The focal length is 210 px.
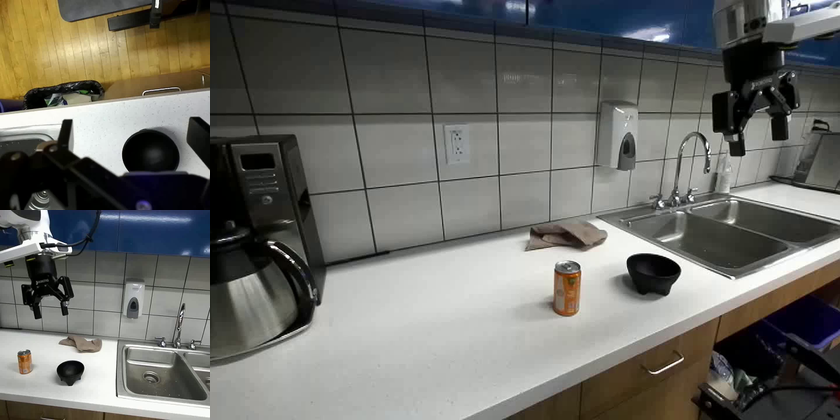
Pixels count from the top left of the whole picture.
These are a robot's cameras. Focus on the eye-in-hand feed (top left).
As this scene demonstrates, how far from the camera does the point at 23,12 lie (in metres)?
1.433

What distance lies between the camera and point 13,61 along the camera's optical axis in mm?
1524

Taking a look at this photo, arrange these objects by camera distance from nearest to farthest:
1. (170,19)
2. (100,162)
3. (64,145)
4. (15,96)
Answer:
(64,145), (100,162), (170,19), (15,96)

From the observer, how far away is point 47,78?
59.20 inches

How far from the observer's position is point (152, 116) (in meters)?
0.521

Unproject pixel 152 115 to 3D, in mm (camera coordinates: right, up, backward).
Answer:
(112, -26, -521)

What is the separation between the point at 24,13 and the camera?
143.4cm

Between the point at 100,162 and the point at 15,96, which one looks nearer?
the point at 100,162

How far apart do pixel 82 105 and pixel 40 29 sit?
43.40 inches

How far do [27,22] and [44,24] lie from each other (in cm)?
12.8

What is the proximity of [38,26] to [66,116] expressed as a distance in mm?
1107

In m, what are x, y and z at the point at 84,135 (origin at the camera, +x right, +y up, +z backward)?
(-0.053, -0.081, -0.559)

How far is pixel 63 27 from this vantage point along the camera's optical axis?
140.8cm

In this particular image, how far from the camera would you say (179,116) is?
512 mm

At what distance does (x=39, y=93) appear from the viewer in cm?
108.3

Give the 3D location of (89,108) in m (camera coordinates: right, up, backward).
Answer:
(-0.039, -0.009, -0.541)

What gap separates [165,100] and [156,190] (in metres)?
0.438

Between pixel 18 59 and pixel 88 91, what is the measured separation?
0.765 meters

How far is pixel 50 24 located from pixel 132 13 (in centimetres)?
56.7

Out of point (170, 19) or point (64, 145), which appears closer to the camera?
point (64, 145)

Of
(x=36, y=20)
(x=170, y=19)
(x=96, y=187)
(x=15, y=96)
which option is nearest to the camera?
(x=96, y=187)

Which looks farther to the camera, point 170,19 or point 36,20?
point 36,20

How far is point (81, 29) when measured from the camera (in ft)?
4.565
